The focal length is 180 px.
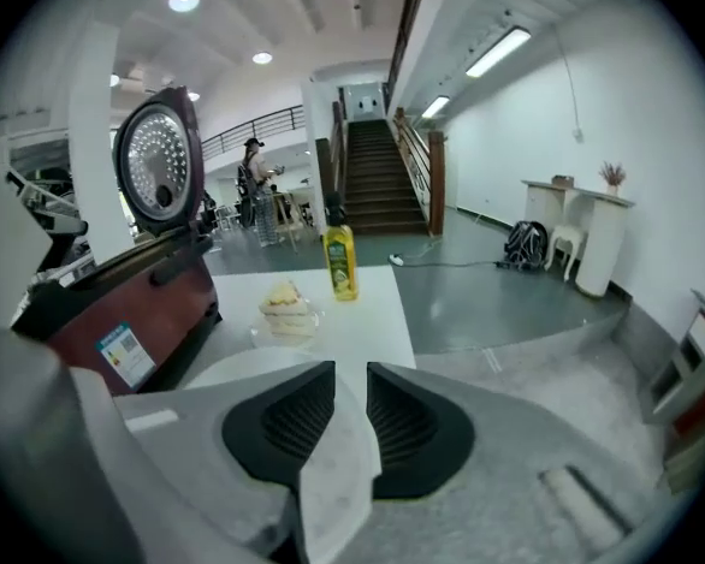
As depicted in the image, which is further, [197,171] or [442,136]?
[442,136]

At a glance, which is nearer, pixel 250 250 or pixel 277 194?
pixel 277 194

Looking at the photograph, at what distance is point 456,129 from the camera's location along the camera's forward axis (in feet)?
8.78

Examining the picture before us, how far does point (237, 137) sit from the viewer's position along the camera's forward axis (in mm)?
4219

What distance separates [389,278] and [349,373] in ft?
0.84

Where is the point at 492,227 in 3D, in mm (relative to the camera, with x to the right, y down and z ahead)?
(2104, -789, 2273)

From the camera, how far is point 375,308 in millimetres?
340

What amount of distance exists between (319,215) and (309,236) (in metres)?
0.39

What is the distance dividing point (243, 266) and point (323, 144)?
1810 mm

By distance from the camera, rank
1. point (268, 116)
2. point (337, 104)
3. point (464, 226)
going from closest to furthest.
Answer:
point (464, 226), point (337, 104), point (268, 116)

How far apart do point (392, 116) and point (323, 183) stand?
335.5 centimetres

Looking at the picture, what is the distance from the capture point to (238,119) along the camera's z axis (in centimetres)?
386.4

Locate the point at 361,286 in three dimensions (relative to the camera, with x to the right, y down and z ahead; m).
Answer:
(0.020, 0.011, 0.408)

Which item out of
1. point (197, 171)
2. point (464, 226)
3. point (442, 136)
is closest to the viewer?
point (197, 171)

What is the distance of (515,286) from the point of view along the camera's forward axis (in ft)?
3.60

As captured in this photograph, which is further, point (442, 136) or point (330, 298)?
point (442, 136)

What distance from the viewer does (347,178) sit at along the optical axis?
3017mm

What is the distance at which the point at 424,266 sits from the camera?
1.52 m

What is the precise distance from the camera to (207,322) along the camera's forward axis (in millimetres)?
273

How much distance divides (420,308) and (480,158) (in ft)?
10.28

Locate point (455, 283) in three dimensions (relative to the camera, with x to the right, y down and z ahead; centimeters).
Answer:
(77.0, 1.4, 126.2)

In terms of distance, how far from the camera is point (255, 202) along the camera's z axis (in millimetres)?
2158

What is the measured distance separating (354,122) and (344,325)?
622.0 centimetres
